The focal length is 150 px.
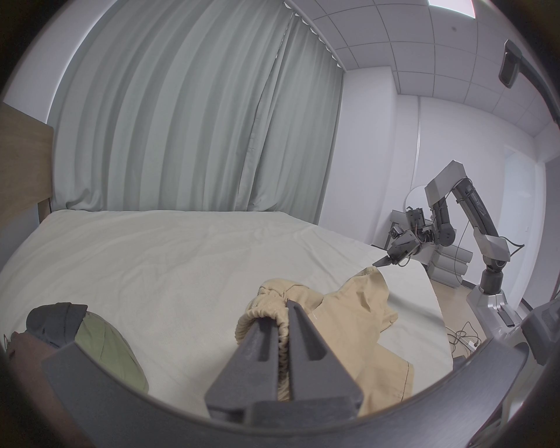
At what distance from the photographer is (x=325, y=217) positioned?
221.3 centimetres

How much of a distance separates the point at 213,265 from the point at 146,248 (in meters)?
0.252

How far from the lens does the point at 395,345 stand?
232 millimetres

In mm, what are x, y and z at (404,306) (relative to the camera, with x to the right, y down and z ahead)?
(414, 270, 371)

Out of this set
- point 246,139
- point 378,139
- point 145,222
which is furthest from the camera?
point 378,139

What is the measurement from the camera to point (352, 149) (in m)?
1.890

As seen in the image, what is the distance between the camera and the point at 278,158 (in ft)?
4.710

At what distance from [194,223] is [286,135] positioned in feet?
4.073

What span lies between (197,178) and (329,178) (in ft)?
5.815

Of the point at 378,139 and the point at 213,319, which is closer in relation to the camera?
the point at 213,319

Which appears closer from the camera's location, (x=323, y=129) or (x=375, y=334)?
(x=375, y=334)

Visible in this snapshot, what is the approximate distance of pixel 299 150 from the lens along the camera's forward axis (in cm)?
160.4

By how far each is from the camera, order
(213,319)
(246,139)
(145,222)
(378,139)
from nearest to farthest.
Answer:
1. (213,319)
2. (145,222)
3. (246,139)
4. (378,139)

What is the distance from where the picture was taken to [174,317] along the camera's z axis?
0.733ft

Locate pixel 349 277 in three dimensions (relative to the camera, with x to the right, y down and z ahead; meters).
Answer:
(0.257, 0.195, 0.513)

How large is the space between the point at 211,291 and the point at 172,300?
0.094 meters

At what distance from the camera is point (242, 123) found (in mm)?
1090

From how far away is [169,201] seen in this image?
909mm

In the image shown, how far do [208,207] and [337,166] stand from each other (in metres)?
1.822

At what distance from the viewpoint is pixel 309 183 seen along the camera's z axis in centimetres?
190.0

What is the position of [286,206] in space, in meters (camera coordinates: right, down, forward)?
(0.080, -0.207, 1.780)

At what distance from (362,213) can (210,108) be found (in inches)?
81.37
